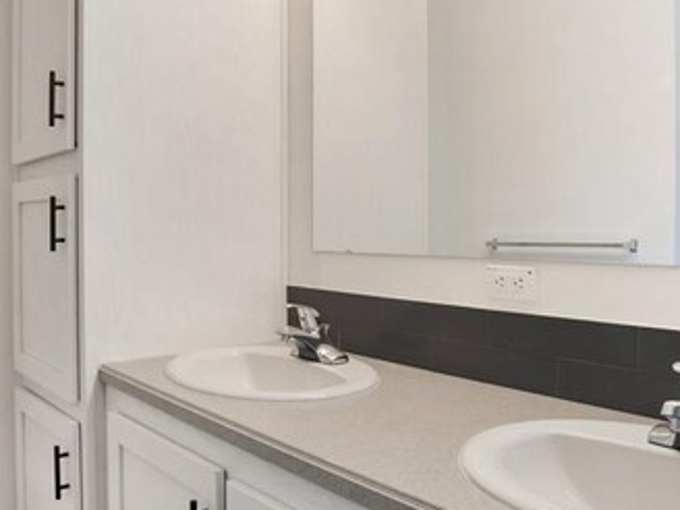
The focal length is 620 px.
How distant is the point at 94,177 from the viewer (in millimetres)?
1378

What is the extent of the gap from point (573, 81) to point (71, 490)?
4.63 ft

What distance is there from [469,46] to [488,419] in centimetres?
81

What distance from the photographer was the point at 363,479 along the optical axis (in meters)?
0.81

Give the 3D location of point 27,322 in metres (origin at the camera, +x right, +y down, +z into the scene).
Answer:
(-0.88, 0.19, 1.64)

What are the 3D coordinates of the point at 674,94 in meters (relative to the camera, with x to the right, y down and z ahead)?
(0.54, -0.27, 1.11)

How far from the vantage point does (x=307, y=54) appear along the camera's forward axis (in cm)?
173

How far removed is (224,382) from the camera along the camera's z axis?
1.54 meters

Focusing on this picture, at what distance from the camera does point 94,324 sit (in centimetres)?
139

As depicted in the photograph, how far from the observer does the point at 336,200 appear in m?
1.69

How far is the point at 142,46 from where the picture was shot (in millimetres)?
1454

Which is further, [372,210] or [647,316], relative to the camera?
[372,210]

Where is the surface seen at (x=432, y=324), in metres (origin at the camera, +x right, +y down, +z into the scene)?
(0.20, 0.16, 1.45)

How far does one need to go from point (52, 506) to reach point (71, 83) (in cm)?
107

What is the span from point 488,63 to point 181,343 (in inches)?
38.5

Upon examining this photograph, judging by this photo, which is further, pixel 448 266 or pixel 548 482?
pixel 448 266

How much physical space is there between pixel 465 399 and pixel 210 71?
1018mm

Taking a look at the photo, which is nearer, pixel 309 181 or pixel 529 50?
pixel 529 50

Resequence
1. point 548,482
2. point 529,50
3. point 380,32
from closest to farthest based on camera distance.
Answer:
point 548,482 < point 529,50 < point 380,32

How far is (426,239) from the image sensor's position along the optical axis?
150cm

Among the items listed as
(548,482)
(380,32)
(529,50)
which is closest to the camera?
(548,482)

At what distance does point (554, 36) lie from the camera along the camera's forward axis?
126 centimetres

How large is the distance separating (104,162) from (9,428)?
95cm
